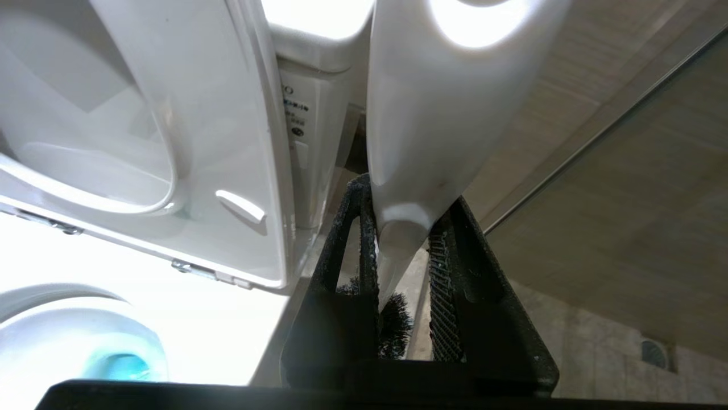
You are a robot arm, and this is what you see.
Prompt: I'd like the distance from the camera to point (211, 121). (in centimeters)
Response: 23 centimeters

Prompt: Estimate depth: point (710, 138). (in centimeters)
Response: 43 centimeters

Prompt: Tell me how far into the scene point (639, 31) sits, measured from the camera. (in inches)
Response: 14 inches

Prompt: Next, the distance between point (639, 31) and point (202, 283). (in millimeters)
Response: 543 millimeters

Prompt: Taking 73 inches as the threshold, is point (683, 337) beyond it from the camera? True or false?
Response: False

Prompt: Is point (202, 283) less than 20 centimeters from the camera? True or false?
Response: False

